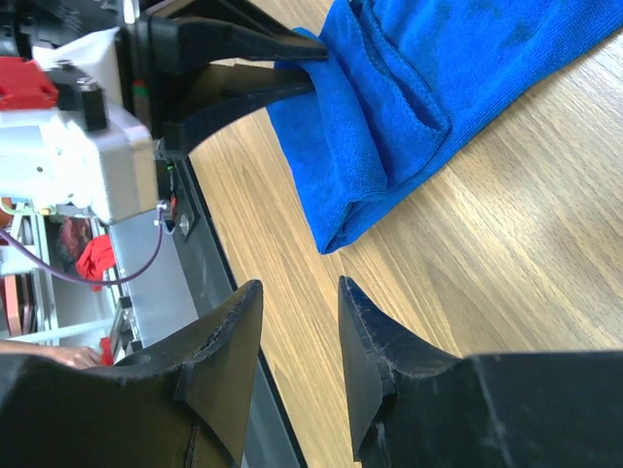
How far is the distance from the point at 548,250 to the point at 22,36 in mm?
282

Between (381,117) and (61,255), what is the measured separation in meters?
2.44

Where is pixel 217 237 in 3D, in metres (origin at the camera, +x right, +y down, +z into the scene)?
(-0.128, 0.000, 0.513)

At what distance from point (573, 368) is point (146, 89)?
0.20m

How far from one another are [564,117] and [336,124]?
0.12m

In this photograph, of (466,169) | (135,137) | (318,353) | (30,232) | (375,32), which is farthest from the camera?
(30,232)

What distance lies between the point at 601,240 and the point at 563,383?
0.17 meters

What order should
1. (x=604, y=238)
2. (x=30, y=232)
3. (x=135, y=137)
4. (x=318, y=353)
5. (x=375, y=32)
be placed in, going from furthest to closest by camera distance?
1. (x=30, y=232)
2. (x=318, y=353)
3. (x=375, y=32)
4. (x=604, y=238)
5. (x=135, y=137)

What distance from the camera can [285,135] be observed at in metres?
0.31

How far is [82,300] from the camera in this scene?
208.6 cm

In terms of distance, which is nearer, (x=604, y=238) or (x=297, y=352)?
(x=604, y=238)

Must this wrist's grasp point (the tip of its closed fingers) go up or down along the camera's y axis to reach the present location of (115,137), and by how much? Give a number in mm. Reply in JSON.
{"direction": "up", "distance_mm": 56}

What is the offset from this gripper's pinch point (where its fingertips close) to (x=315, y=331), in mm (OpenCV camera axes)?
(7, 66, 199)

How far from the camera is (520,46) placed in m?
0.18

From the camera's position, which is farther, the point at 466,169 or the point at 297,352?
the point at 297,352

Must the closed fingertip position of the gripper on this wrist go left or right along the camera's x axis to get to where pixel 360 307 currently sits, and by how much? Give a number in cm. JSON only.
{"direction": "right", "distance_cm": 1.8}

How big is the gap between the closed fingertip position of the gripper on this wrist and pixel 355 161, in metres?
0.10

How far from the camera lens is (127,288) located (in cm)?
93.9

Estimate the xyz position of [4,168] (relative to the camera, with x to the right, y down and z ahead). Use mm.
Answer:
(-121, -27, 149)

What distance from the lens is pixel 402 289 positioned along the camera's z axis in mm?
264

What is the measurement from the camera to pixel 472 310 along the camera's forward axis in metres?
0.22

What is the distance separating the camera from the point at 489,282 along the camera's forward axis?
21.4cm

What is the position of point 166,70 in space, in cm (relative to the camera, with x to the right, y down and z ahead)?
(-6.8, -7.8, 17.8)

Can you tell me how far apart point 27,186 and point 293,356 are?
0.933 ft

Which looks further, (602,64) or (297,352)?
(297,352)

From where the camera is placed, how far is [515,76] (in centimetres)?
18.4

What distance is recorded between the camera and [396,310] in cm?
27.0
